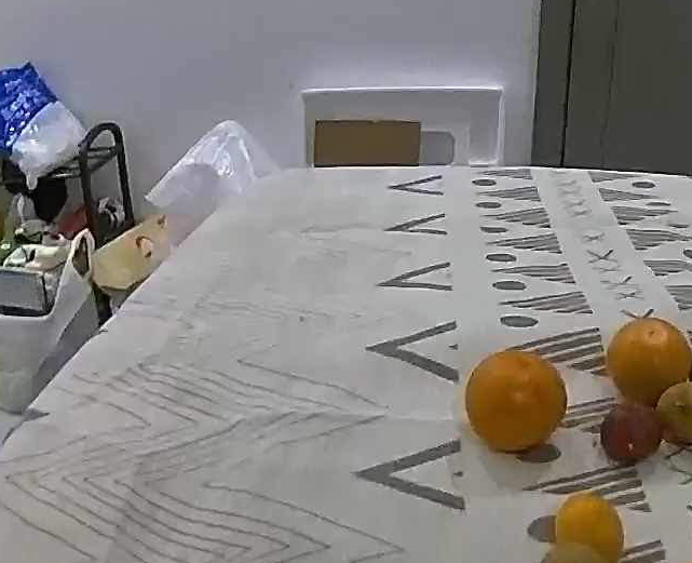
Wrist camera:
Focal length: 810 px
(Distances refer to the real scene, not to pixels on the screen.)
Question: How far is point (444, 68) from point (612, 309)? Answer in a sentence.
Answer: That's roughly 1.46 meters.

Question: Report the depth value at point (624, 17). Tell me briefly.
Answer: Maybe 1.65 meters.

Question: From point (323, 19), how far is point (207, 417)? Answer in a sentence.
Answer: They're about 1.56 meters apart.

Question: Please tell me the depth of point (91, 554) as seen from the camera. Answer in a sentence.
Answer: It's roughly 0.28 meters from the lens.

